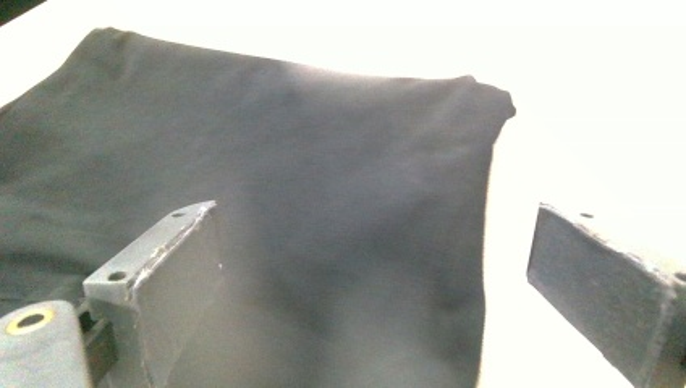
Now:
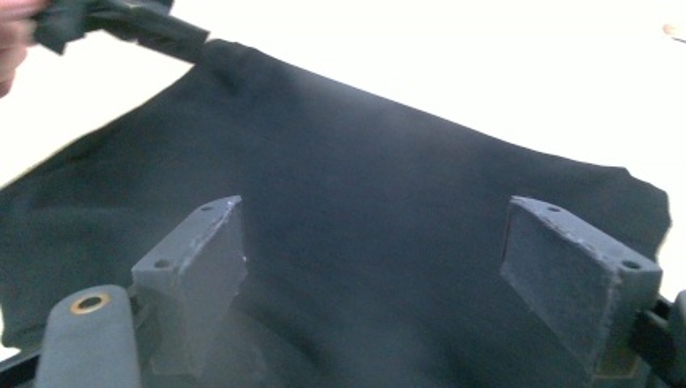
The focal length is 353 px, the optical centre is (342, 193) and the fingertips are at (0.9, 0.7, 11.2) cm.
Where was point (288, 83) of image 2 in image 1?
[168, 59]
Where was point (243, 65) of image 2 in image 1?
[120, 49]
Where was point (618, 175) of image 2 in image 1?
[465, 83]
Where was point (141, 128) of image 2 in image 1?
[18, 124]
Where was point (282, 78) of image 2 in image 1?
[161, 55]
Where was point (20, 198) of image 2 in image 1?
out of view
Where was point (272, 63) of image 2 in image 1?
[149, 43]
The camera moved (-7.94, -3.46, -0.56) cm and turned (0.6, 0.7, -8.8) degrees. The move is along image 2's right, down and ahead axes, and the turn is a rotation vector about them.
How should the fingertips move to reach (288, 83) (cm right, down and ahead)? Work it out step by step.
Match in image 1: (168, 59)
Lens distortion: small
With the camera's turn undone = (168, 59) rotated by (-0.6, -0.7, 8.8) degrees = (186, 37)
Parallax in x = 186 − 288 = -102 px
Pixels from centre = 186 − 342 = -156 px
Depth = (focal length × move right − pixels from centre × move ahead) / parallax = (353 × (-7.94) − (-156) × (-0.56)) / (-102) = (-2802.82 − 87.36) / (-102) = -2890.18 / (-102) = 28.3 cm
Right of the camera = (x − centre x) × depth / focal length = (288 − 342) × 28.3 / 353 = -4.3 cm
Down from the camera = (y − centre y) × depth / focal length = (83 − 193) × 28.3 / 353 = -8.8 cm
Offset = (right, down, depth) − fingertips = (-4.3, -8.8, 28.3) − (0.9, 0.7, 11.2) = (-5.2, -9.5, 17.1) cm
Between the fingers? no
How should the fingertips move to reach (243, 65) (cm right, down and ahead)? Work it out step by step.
Match in image 1: (120, 49)
Lens distortion: small
With the camera's turn undone = (120, 49) rotated by (-0.6, -0.7, 8.8) degrees = (140, 20)
Parallax in x = 140 − 243 = -103 px
Pixels from centre = 140 − 342 = -202 px
Depth = (focal length × move right − pixels from centre × move ahead) / parallax = (353 × (-7.94) − (-202) × (-0.56)) / (-103) = (-2802.82 − 113.12) / (-103) = -2915.94 / (-103) = 28.3 cm
Right of the camera = (x − centre x) × depth / focal length = (243 − 342) × 28.3 / 353 = -7.9 cm
Down from the camera = (y − centre y) × depth / focal length = (65 − 193) × 28.3 / 353 = -10.3 cm
Offset = (right, down, depth) − fingertips = (-7.9, -10.3, 28.3) − (0.9, 0.7, 11.2) = (-8.8, -11.0, 17.1) cm
Between the fingers? no
